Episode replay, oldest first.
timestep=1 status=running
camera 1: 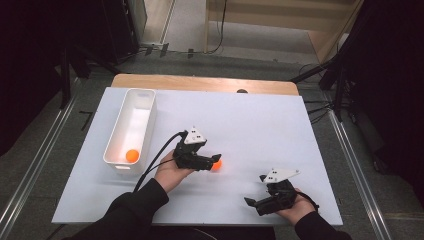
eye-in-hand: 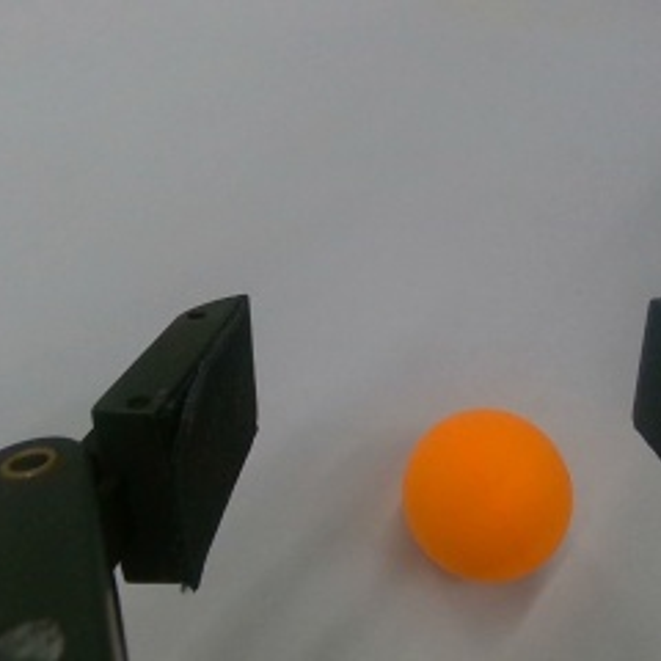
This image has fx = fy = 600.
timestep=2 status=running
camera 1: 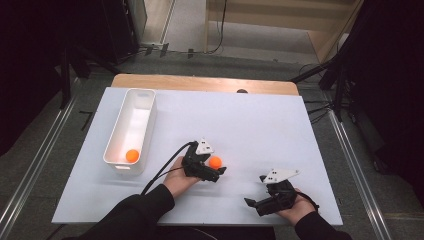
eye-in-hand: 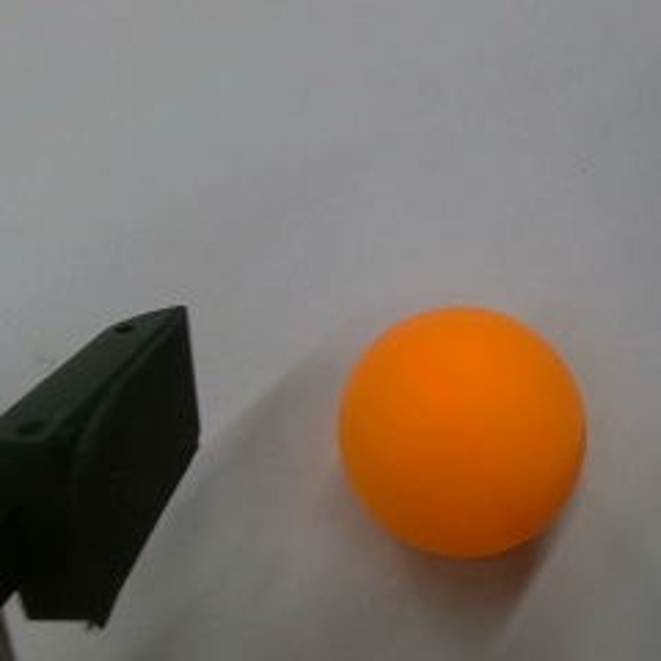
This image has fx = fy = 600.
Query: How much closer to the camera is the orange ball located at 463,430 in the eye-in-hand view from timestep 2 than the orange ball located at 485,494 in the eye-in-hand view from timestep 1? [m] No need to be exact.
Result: 0.05 meters
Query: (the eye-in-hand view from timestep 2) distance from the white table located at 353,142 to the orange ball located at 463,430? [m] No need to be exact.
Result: 0.10 meters
